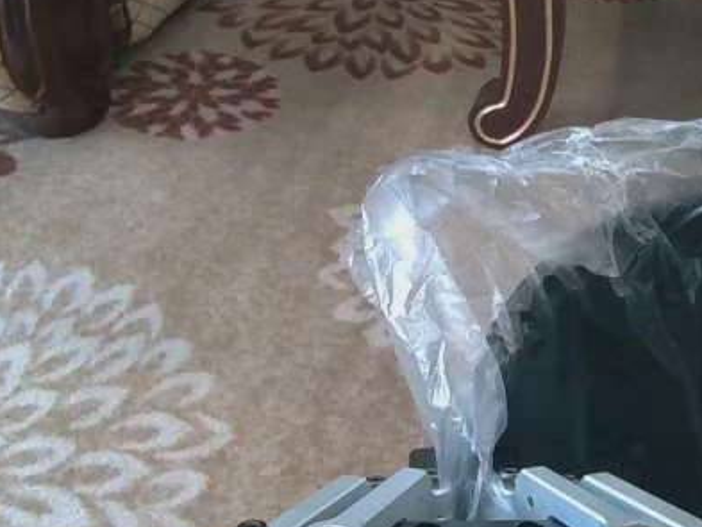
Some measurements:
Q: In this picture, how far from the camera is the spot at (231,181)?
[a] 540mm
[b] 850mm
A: b
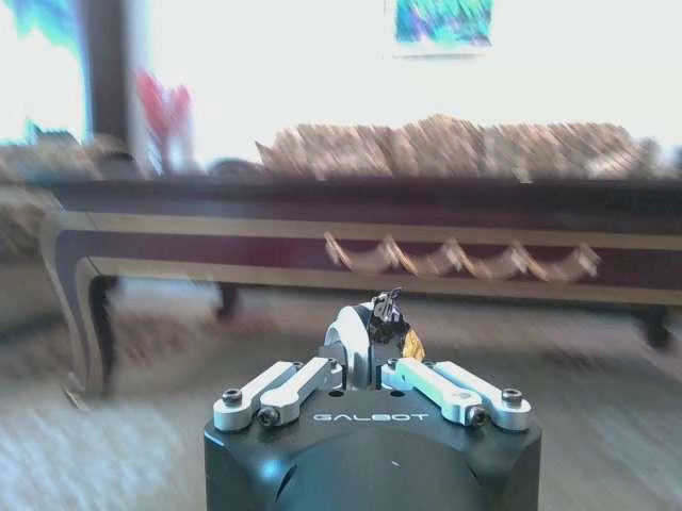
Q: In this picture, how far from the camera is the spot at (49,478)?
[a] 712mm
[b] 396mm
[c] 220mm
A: a
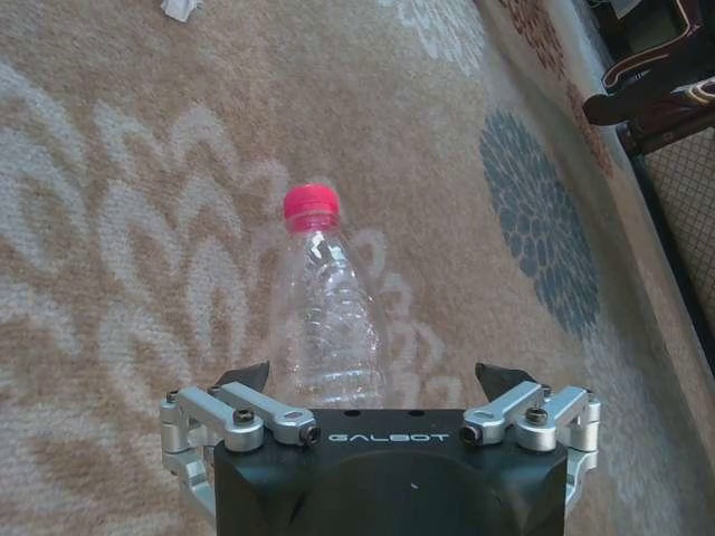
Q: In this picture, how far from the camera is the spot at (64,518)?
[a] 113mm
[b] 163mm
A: b
